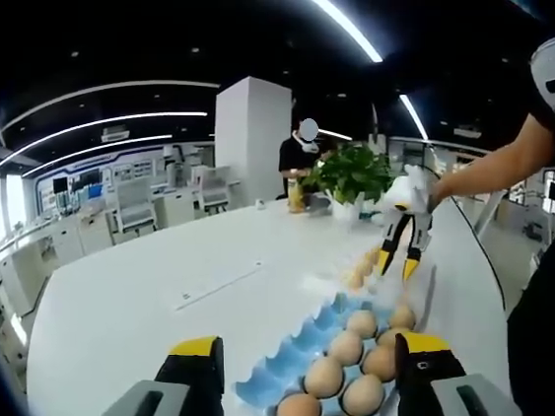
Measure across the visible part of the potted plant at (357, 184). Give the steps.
Real size ≈ 25.1 cm
Opposite edges: (331, 155), (373, 201)
Apparent size = √((373 − 331)² + (201 − 155)²) = 62 px
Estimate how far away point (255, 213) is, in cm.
101.6
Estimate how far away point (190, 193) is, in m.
2.242
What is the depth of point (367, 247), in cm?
59.6
